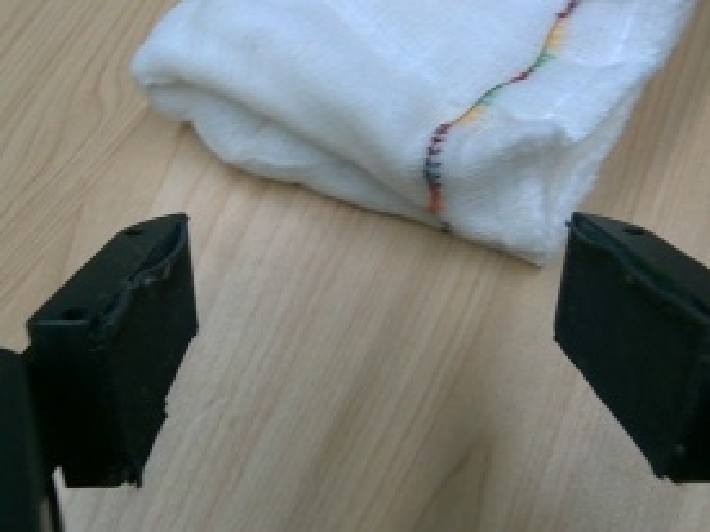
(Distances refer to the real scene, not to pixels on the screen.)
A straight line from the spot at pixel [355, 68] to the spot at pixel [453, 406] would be 8.9 centimeters long.
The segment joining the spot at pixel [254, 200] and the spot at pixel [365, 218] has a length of 3.4 centimeters.
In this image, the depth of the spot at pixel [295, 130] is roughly 15.3 centimeters.
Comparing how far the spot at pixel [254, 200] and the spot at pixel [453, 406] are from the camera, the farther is the spot at pixel [254, 200].
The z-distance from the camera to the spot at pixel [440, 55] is 14.9 centimeters.
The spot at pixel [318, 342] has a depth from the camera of 14.6 centimeters.
